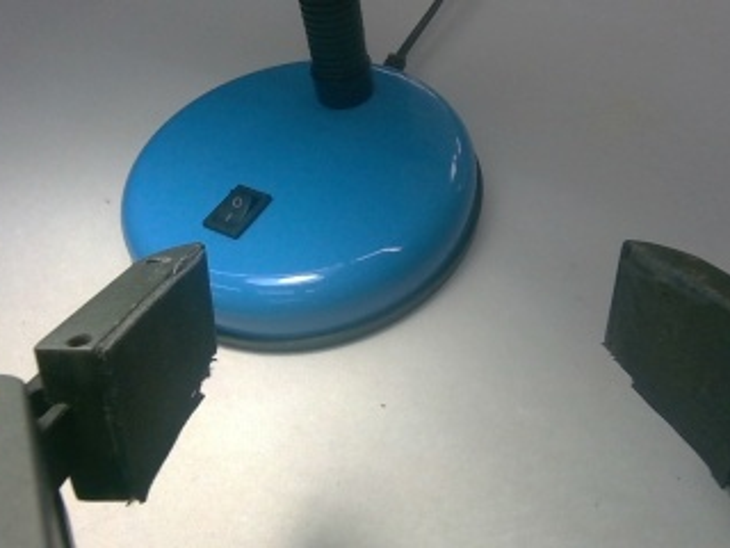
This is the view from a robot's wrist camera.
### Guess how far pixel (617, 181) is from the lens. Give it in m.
0.194 meters

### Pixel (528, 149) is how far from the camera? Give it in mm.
210 millimeters

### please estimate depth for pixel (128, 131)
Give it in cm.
24.9 centimeters

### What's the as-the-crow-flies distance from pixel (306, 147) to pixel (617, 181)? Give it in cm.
12.3 centimeters

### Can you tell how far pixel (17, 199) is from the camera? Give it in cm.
22.8 centimeters

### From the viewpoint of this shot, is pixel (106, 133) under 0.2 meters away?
no

